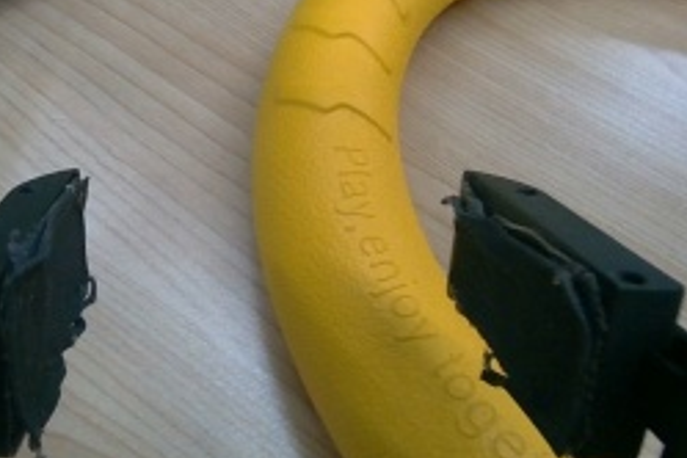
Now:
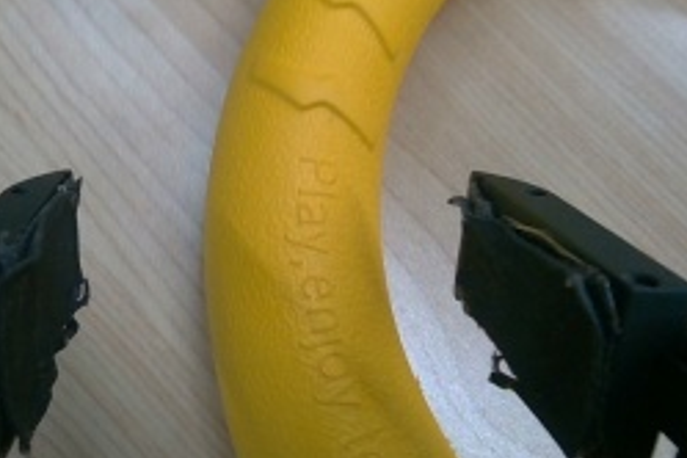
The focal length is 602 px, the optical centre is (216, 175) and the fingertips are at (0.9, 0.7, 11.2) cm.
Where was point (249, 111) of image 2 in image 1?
[280, 124]
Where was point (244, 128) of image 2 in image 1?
[278, 137]
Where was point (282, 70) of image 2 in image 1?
[302, 88]
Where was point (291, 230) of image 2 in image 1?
[338, 203]
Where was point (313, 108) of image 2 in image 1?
[335, 110]
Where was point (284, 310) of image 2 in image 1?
[349, 267]
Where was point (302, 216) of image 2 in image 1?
[346, 191]
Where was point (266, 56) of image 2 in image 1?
[285, 83]
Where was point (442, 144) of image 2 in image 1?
[445, 158]
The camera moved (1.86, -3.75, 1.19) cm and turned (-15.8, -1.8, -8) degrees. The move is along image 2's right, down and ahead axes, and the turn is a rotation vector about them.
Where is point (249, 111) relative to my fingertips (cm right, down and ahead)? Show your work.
Same point in image 1: (280, 124)
Lens distortion: small
Without the rotation = (280, 124) rotated by (15.8, 1.8, 8) degrees = (323, -40)
Parallax in y = -40 − 111 = -151 px
Pixels from centre = -40 − 175 = -215 px
Depth = (focal length × move down − pixels from centre × move ahead) ÷ parallax = (602 × (-3.75) − (-215) × 1.19) ÷ (-151) = (-2257.5 − (-255.85)) ÷ (-151) = -2001.65 ÷ (-151) = 13.3 cm
Right of the camera = (x − centre x) × depth ÷ focal length = (249 − 216) × 13.3 ÷ 602 = 0.7 cm
Down from the camera = (y − centre y) × depth ÷ focal length = (111 − 175) × 13.3 ÷ 602 = -1.4 cm
From the fingertips = (right, down, depth) − fingertips = (0.7, -1.4, 13.3) − (0.9, 0.7, 11.2) = (-0.2, -2.1, 2.1) cm
Would closing now pinch that exact spot? no
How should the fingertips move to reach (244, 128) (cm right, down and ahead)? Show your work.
Same point in image 1: (278, 137)
Lens distortion: small
Without the rotation = (278, 137) rotated by (15.8, 1.8, 8) degrees = (318, -26)
Parallax in y = -26 − 128 = -154 px
Pixels from centre = -26 − 175 = -201 px
Depth = (focal length × move down − pixels from centre × move ahead) ÷ parallax = (602 × (-3.75) − (-201) × 1.19) ÷ (-154) = (-2257.5 − (-239.19)) ÷ (-154) = -2018.31 ÷ (-154) = 13.1 cm
Right of the camera = (x − centre x) × depth ÷ focal length = (244 − 216) × 13.1 ÷ 602 = 0.6 cm
Down from the camera = (y − centre y) × depth ÷ focal length = (128 − 175) × 13.1 ÷ 602 = -1.0 cm
From the fingertips = (right, down, depth) − fingertips = (0.6, -1.0, 13.1) − (0.9, 0.7, 11.2) = (-0.3, -1.7, 1.9) cm
Would closing now pinch that exact spot? no
